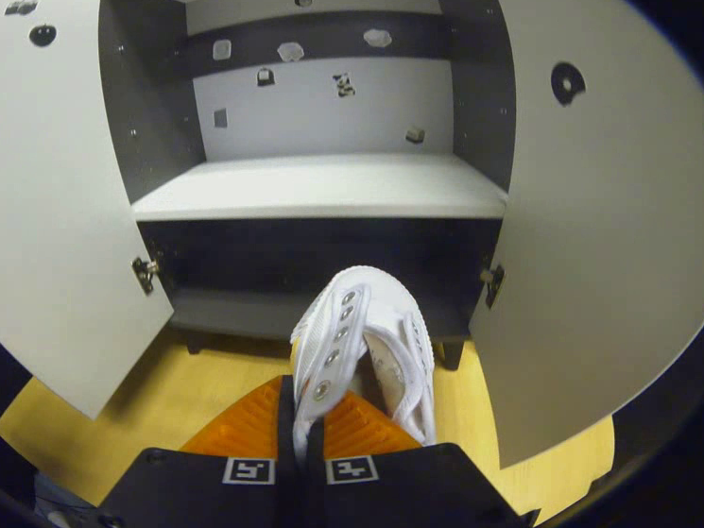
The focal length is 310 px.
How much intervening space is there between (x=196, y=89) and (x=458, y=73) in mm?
497

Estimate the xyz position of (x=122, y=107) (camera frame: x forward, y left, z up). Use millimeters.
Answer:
(260, 292, 235)

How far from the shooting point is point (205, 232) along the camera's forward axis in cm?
54.3

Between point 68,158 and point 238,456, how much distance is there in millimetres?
336

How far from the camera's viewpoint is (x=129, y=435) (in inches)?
12.43

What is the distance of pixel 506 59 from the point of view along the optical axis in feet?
0.797

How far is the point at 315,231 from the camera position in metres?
0.613

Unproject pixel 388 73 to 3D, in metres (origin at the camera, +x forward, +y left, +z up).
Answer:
(0.437, -0.084, 0.378)

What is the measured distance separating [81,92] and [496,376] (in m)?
0.602

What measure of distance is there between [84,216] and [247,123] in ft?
1.246

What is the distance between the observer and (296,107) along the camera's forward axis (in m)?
0.479

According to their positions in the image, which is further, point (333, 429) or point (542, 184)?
point (542, 184)

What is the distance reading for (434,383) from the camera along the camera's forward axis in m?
0.460

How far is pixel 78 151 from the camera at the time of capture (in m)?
0.200

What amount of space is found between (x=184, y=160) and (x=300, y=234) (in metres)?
0.285

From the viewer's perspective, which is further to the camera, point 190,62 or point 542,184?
point 190,62

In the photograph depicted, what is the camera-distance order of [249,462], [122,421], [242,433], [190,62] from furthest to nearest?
[190,62], [122,421], [242,433], [249,462]

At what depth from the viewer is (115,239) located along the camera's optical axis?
286 millimetres

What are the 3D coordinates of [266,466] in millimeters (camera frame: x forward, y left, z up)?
(66, 20, -66)

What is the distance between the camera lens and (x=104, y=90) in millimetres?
215

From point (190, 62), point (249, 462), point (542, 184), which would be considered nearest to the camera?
point (249, 462)

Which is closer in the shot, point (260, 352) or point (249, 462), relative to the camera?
point (249, 462)

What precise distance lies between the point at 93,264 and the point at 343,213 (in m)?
0.294
